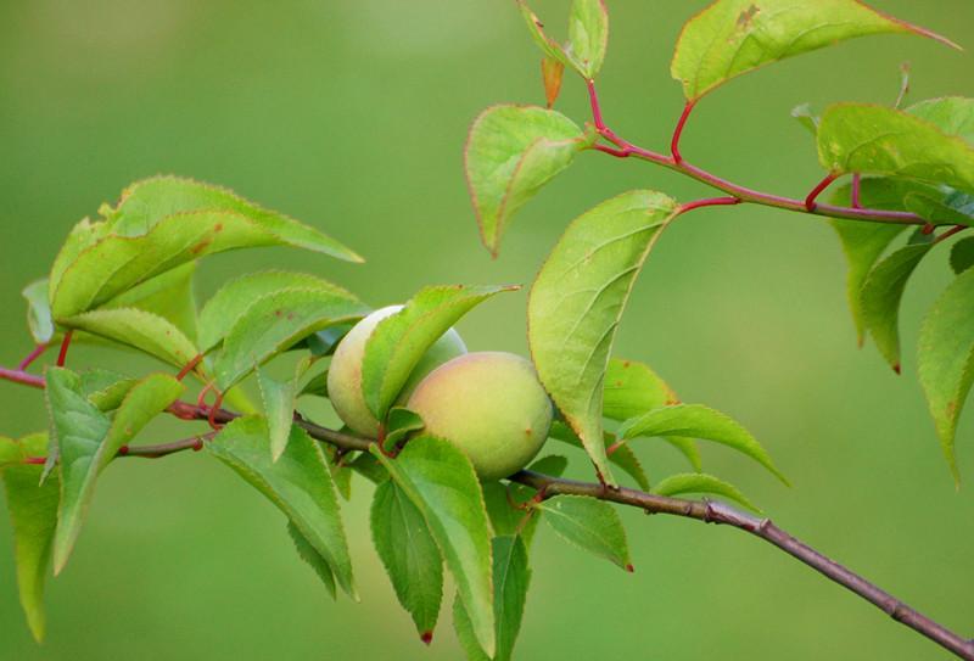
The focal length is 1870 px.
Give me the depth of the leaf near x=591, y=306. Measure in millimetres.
415 millimetres or so.

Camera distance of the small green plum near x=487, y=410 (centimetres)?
Estimated at 43 centimetres.

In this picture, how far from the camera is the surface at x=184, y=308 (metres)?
The camera is 0.51 metres from the surface at x=184, y=308.

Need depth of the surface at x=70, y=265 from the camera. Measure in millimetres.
Depth: 451 millimetres.

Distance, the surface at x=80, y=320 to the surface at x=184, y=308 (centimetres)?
Around 6 centimetres.

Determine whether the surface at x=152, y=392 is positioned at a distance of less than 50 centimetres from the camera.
yes

